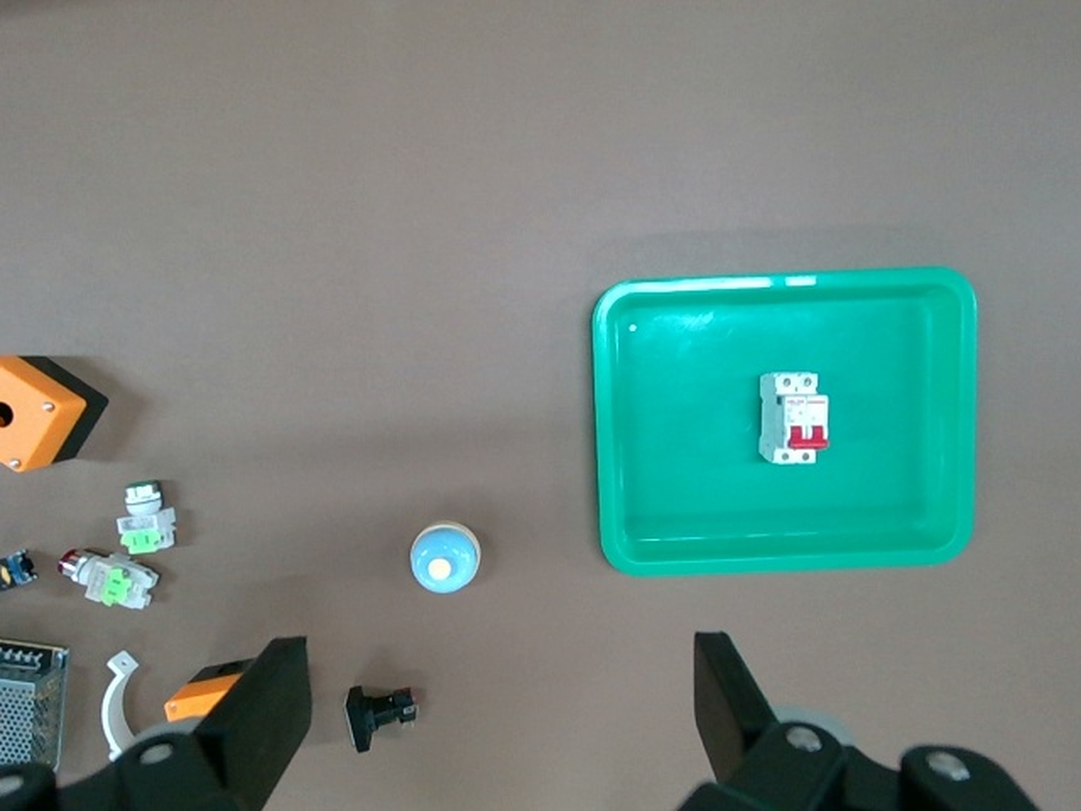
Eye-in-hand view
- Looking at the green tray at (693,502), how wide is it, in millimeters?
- 331 mm
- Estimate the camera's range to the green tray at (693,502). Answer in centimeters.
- 60.8 cm
